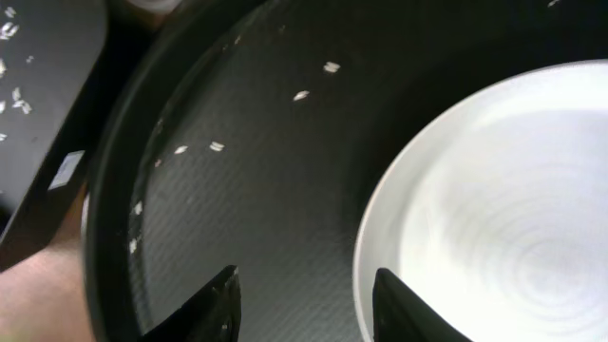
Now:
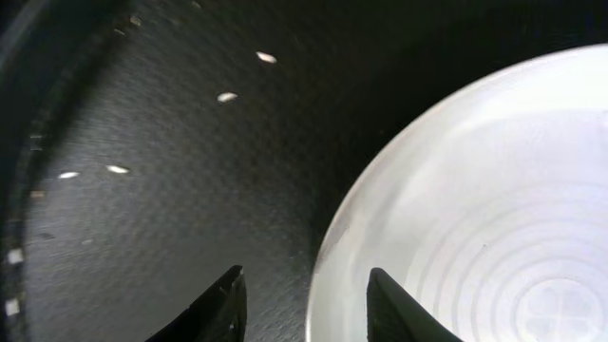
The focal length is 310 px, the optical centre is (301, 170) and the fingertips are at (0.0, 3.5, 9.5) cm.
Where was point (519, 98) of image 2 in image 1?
[514, 104]
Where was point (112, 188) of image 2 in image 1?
[211, 160]
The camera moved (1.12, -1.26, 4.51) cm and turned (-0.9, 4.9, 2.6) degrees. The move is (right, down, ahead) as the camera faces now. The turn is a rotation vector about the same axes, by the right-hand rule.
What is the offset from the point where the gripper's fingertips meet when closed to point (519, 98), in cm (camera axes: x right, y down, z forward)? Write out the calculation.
Match in image 1: (514, 104)
Lens distortion: small
Corrected for the turn = (514, 104) rotated by (0.9, -4.9, -2.6) degrees = (475, 94)
Shift in x = 475 − 519 = -44 px
Pixels from centre = 475 − 301 = 174 px
Depth = (focal length × move right − pixels from centre × move ahead) ÷ shift = (310 × 1.12 − 174 × 4.51) ÷ (-44) = (347.2 − 784.74) ÷ (-44) = -437.54 ÷ (-44) = 9.9 cm
Right of the camera = (x − centre x) × depth ÷ focal length = (519 − 301) × 9.9 ÷ 310 = 7.0 cm
Down from the camera = (y − centre y) × depth ÷ focal length = (98 − 170) × 9.9 ÷ 310 = -2.3 cm
Offset = (right, down, depth) − fingertips = (7.0, -2.3, 9.9) − (0.0, 3.5, 9.5) = (7.0, -5.8, 0.4) cm
Is that point where the fingertips would close? no
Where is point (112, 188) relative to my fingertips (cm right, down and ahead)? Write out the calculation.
Match in image 1: (211, 160)
Lens distortion: small
Corrected for the turn = (211, 160) rotated by (0.9, -4.9, -2.6) degrees = (181, 160)
Shift in x = 181 − 112 = 69 px
Pixels from centre = 181 − 301 = -120 px
Depth = (focal length × move right − pixels from centre × move ahead) ÷ shift = (310 × 1.12 − (-120) × 4.51) ÷ 69 = (347.2 − (-541.2)) ÷ 69 = 888.4 ÷ 69 = 12.9 cm
Right of the camera = (x − centre x) × depth ÷ focal length = (112 − 301) × 12.9 ÷ 310 = -7.9 cm
Down from the camera = (y − centre y) × depth ÷ focal length = (188 − 170) × 12.9 ÷ 310 = 0.7 cm
Offset = (right, down, depth) − fingertips = (-7.9, 0.7, 12.9) − (0.0, 3.5, 9.5) = (-7.9, -2.8, 3.4) cm
Is that point where the fingertips would close? no
